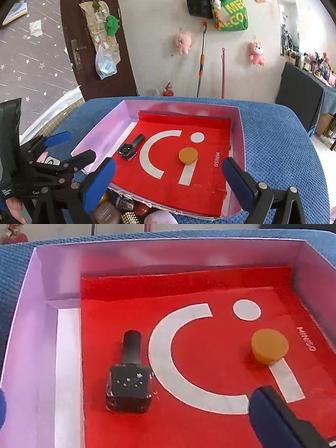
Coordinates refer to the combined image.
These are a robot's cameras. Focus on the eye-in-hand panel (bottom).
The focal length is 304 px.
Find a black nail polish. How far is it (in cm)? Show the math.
Position in the image: (130, 383)
Endpoints: (109, 371), (151, 372)
Span in pixels = sqrt((151 - 109)^2 + (372 - 371)^2) = 42 px
Actual span: about 3.3 cm
Distance = focal length * actual span / span in pixels = 304 * 3.3 / 42 = 23.9 cm
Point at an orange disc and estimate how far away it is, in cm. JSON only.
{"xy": [269, 346], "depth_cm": 25.7}
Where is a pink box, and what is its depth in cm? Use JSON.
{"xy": [25, 327], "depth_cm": 23.1}
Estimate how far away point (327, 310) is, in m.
0.285
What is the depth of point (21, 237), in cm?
135.2
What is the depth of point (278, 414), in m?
0.087
